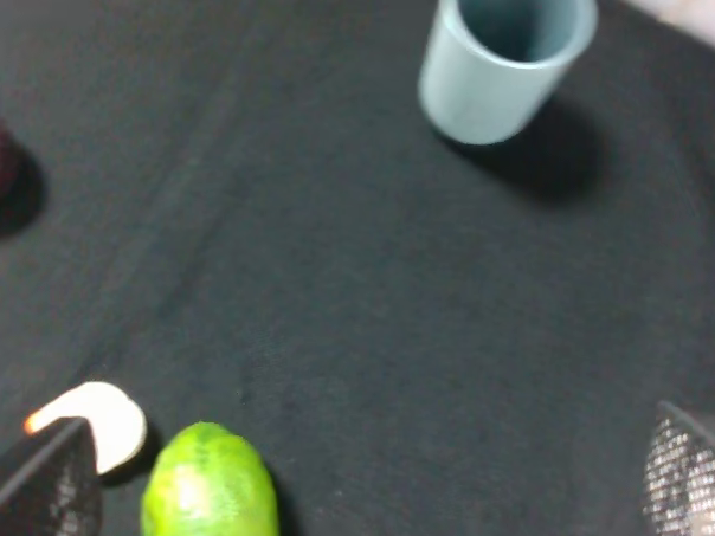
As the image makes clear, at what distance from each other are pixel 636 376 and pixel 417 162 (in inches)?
7.05

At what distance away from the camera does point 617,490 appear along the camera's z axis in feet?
1.32

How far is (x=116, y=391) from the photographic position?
0.37 metres

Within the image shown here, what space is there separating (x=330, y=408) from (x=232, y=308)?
3.11 inches

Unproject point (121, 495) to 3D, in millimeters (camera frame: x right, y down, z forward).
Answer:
(-123, 119, 378)

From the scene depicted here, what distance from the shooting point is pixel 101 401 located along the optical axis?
36.7 cm

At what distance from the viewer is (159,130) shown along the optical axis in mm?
430

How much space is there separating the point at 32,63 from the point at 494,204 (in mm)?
288

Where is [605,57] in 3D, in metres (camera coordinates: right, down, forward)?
(0.160, -0.136, 0.472)

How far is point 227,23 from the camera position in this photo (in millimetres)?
452

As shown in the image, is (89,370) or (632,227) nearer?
(89,370)

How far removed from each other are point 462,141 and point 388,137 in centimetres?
4.5

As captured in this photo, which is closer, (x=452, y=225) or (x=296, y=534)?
(x=296, y=534)

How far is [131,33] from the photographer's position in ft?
1.46

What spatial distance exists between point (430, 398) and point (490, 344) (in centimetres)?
4.7

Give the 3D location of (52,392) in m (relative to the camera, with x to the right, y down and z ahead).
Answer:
(-0.163, 0.066, 0.388)

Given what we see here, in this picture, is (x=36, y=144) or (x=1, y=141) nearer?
(x=1, y=141)

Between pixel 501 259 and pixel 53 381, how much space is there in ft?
0.85

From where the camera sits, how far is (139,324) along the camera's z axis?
40.0 cm

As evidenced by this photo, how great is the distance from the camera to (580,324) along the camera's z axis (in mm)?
424

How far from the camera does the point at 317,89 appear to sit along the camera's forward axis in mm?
446
